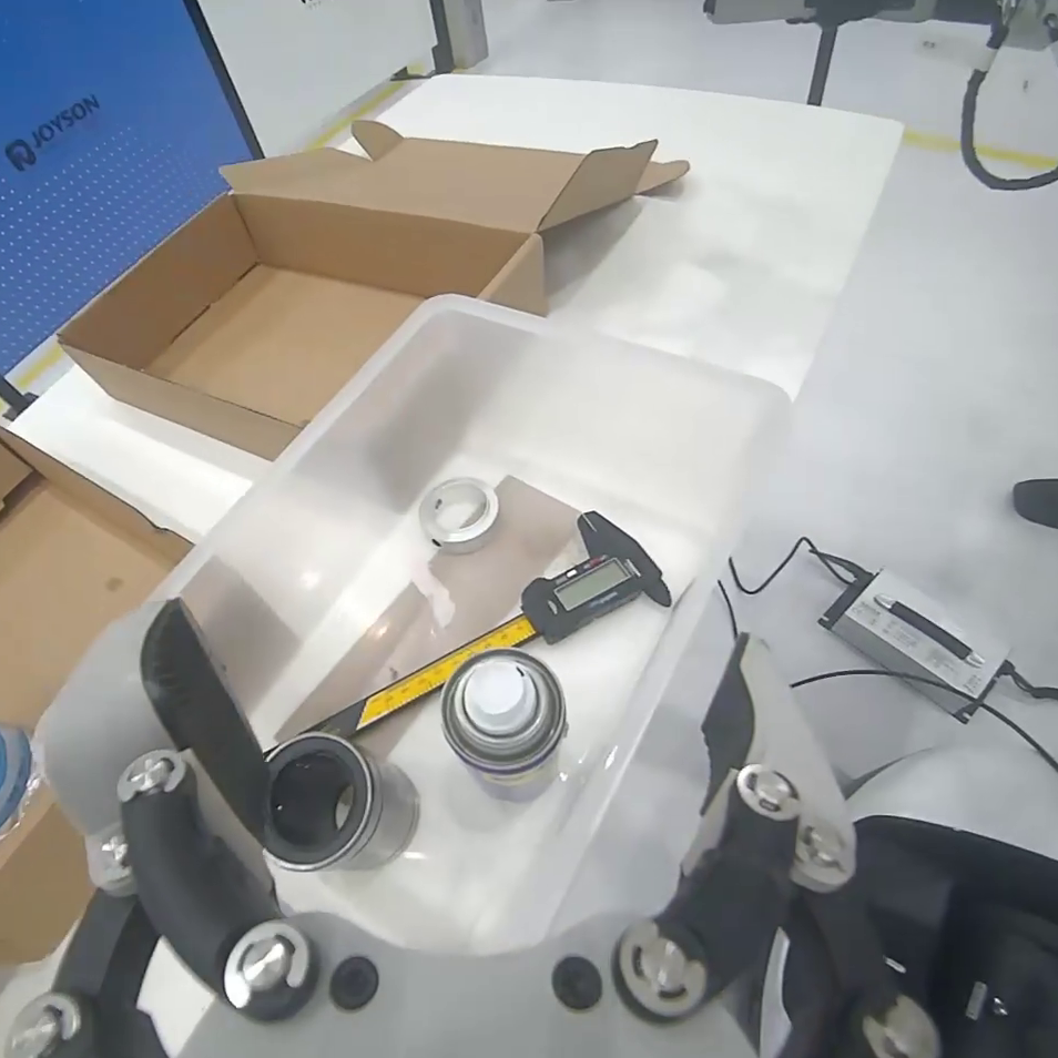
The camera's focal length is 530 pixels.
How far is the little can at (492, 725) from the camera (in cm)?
17.5
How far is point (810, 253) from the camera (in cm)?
41.1
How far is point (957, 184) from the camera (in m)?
1.598
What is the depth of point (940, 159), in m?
1.681
